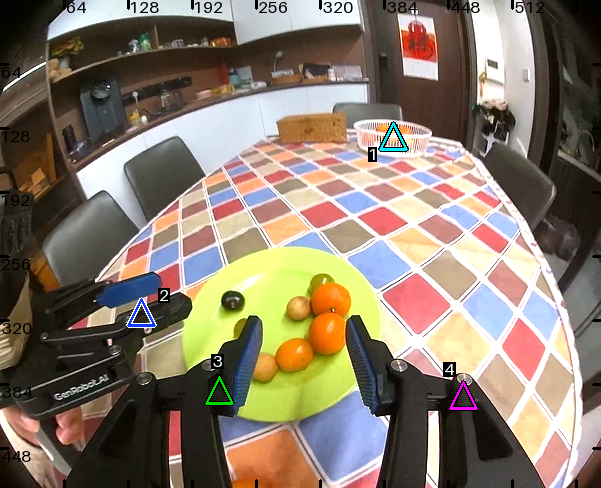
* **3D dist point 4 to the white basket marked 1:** 67.2 centimetres
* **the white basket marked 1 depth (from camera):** 56.0 centimetres
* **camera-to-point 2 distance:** 10.9 centimetres
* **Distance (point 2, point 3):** 8.1 centimetres
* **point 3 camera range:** 6.6 centimetres
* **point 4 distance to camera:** 5.3 centimetres
